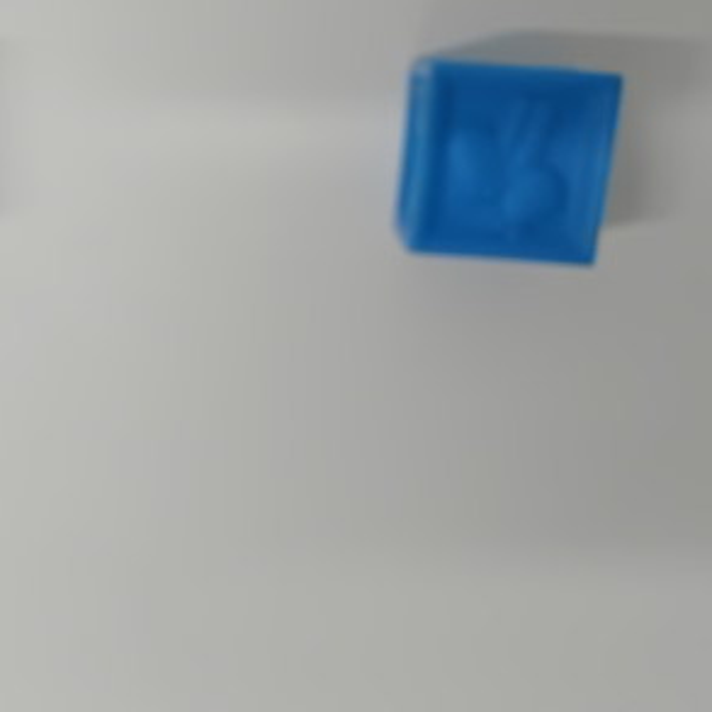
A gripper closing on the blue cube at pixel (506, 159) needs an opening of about 0.058 meters.
